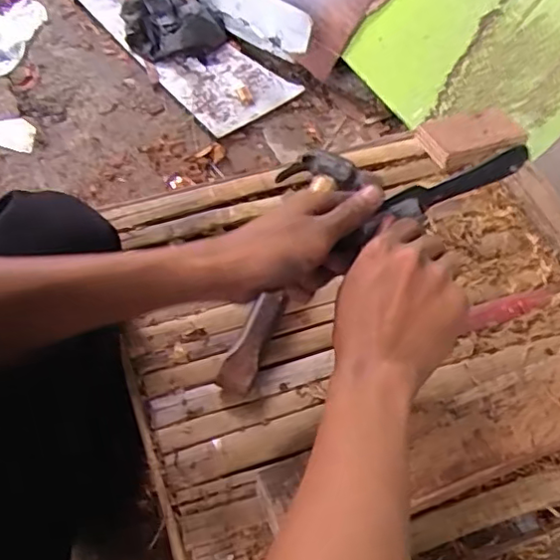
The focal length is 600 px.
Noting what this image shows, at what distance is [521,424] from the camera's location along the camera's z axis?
0.431 meters

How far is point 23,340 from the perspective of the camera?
1.275ft

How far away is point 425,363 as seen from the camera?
1.181 feet

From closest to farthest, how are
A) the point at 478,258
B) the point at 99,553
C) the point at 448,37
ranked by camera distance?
1. the point at 478,258
2. the point at 99,553
3. the point at 448,37

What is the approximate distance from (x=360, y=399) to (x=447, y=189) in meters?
0.181

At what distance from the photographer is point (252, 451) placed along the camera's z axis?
45.4 cm

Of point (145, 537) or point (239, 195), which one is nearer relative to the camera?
point (239, 195)

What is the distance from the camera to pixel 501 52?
1.015 meters

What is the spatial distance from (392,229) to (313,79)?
3.085 ft

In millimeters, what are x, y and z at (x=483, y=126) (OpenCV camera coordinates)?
(203, -152, 626)

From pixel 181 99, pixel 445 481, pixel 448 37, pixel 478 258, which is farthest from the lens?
pixel 181 99

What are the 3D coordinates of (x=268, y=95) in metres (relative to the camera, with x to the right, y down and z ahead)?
(-0.026, -0.377, 1.271)

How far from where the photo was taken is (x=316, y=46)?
1223mm

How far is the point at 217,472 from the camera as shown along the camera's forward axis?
44.4 centimetres

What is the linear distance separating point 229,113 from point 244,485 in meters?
0.910

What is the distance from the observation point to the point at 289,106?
1237 millimetres

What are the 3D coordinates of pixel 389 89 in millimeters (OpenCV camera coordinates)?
(206, -360, 1182)

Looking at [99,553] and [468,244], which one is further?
[99,553]

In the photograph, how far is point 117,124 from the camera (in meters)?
1.222

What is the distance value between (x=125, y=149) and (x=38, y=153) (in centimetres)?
16.3

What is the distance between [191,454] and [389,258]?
213mm

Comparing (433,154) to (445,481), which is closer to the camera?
(445,481)

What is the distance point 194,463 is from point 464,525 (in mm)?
200
